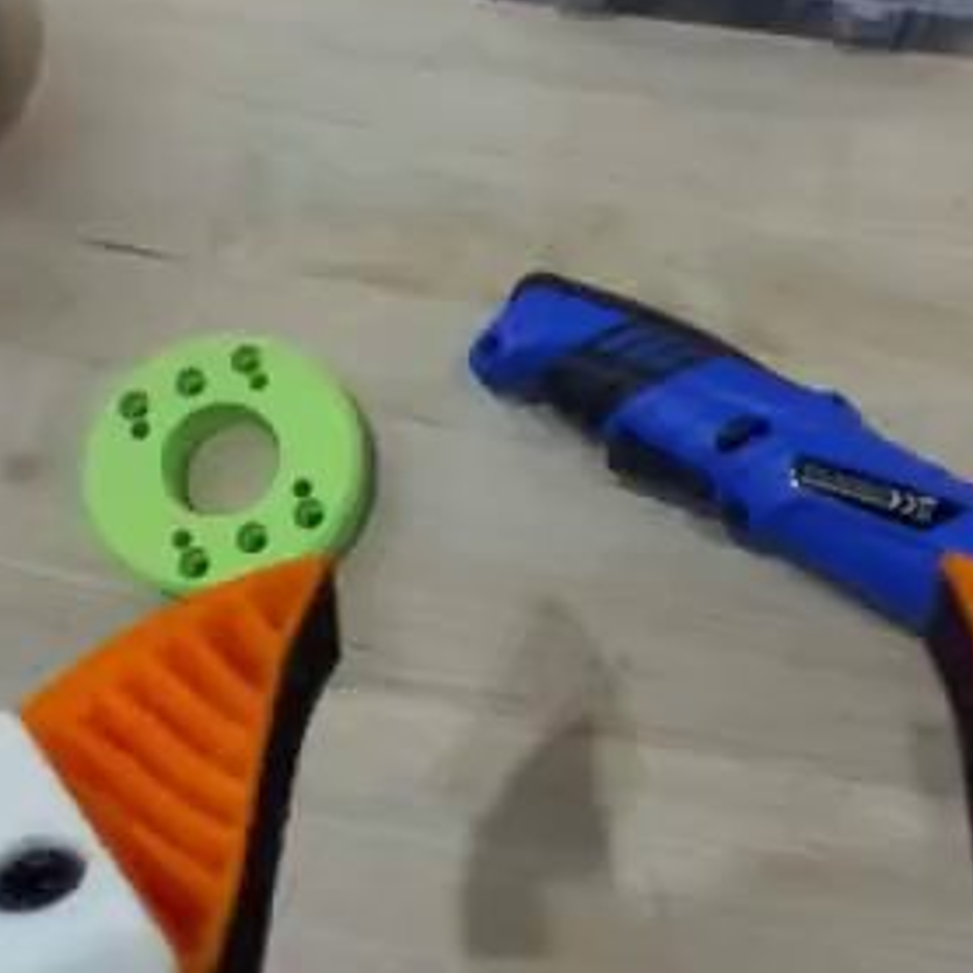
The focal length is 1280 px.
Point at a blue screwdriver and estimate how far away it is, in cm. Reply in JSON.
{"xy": [775, 470], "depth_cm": 38.4}
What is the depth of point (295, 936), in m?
0.411
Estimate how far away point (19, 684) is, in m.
0.424
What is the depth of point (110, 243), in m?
0.441
